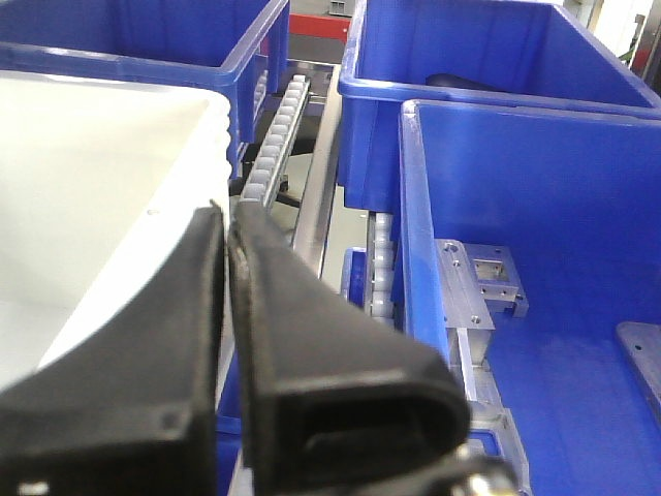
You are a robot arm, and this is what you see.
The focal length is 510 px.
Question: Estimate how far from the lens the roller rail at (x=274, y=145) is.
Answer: 0.780m

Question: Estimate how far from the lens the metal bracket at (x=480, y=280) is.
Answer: 0.523m

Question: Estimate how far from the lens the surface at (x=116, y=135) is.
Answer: 0.381m

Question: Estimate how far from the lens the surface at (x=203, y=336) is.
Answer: 0.073m

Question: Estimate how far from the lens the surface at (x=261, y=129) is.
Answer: 0.869m

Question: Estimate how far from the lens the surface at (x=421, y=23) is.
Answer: 0.913m

